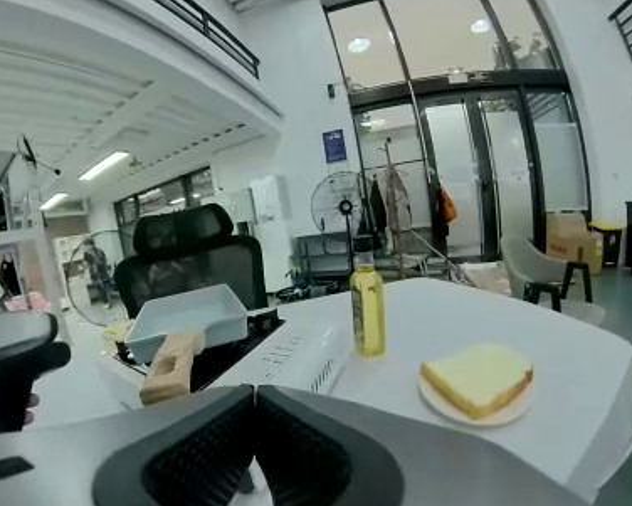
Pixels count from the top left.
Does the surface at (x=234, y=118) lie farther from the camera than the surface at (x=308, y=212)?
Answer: no
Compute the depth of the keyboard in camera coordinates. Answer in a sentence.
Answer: The camera can't see the keyboard from here.
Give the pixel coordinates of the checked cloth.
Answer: I can't tell, because I don't see any checked cloth.
